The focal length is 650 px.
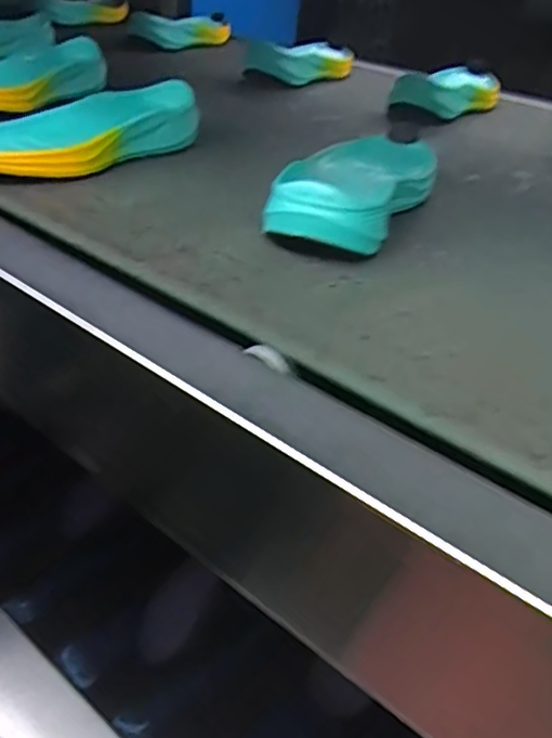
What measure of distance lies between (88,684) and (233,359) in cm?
50.7

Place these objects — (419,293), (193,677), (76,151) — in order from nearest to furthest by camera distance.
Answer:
(419,293) < (76,151) < (193,677)

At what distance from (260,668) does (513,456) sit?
0.504m

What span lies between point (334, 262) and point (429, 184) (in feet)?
0.499

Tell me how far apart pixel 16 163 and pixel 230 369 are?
0.266 meters

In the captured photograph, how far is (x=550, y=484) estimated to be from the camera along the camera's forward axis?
251mm

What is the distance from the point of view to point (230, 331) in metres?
0.326

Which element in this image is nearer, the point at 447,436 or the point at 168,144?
the point at 447,436

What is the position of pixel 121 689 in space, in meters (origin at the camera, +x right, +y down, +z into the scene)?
(-0.159, 0.330, 0.652)

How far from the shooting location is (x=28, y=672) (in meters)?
0.584

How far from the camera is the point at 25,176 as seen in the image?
0.458 metres

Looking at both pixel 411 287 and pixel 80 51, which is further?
pixel 80 51

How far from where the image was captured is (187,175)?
20.50 inches

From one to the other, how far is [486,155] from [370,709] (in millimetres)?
535

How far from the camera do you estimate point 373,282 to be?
1.270 feet

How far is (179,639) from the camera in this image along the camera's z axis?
670 mm

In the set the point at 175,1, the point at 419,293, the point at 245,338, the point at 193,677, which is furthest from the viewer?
the point at 175,1

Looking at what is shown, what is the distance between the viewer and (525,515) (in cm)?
22.6

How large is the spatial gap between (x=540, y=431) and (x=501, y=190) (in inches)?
13.69

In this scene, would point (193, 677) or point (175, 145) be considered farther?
point (193, 677)

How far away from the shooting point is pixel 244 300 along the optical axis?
35.0 cm

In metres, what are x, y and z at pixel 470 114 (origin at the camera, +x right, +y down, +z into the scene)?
(0.232, -0.304, 0.813)

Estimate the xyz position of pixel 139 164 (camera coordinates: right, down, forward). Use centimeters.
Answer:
(-10.9, -16.1, 52.1)
